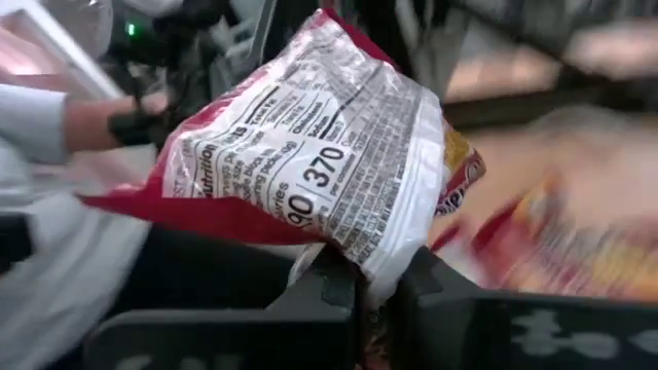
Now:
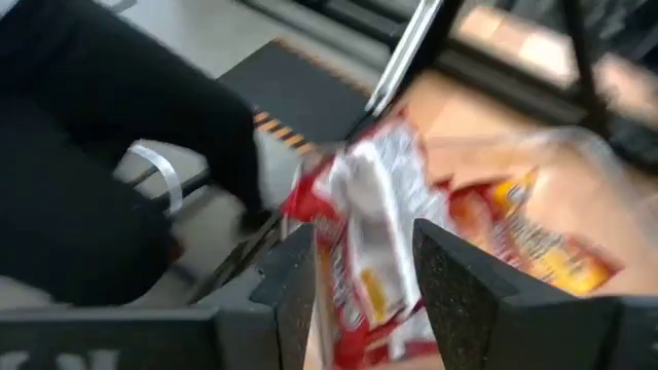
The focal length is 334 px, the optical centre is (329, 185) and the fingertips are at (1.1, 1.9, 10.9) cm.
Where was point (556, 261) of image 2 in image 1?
[619, 258]
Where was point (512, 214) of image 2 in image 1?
[542, 227]
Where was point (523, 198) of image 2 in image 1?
[551, 205]
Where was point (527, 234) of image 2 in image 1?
[567, 241]
